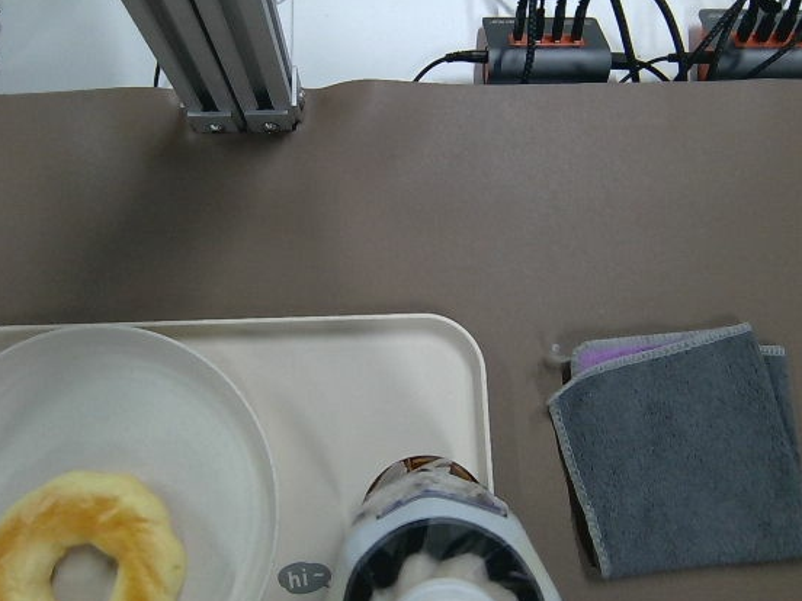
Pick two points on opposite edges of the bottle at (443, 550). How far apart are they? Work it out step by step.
True size ≈ 5.6 cm
Endpoints: (342, 550), (533, 550)
Size in the image = 533 − 342 = 191 px
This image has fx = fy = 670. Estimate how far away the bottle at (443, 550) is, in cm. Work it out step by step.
Distance from the camera = focal length × true size ÷ size in the image = 670 × 5.6 ÷ 191 = 19.6 cm
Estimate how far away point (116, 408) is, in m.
0.378
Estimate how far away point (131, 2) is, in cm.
29.8
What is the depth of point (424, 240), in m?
0.404
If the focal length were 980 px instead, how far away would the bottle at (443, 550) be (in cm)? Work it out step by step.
Distance from the camera = focal length × true size ÷ size in the image = 980 × 5.6 ÷ 191 = 28.7 cm
